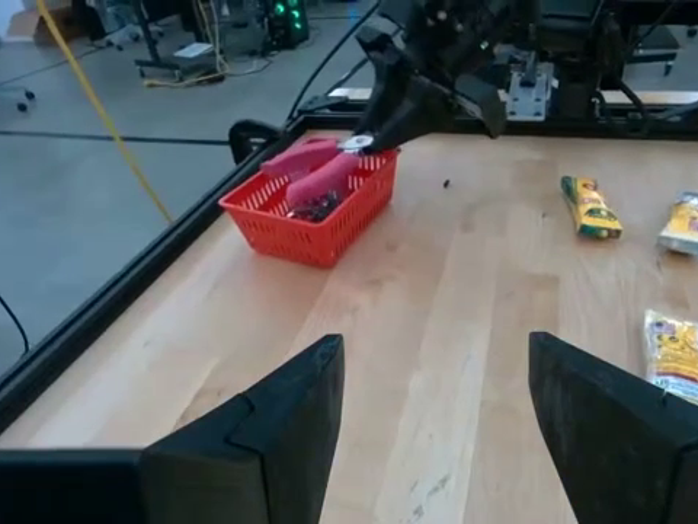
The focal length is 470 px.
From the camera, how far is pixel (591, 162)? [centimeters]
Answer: I'd say 50.5 centimeters.
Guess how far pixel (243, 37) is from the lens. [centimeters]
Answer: About 395.0 centimeters from the camera.
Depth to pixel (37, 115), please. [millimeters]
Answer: 3682 millimeters.
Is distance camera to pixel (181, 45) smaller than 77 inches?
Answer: no
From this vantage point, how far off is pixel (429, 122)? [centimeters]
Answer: Depth: 42.1 centimeters.
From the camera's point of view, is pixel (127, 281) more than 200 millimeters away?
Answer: yes
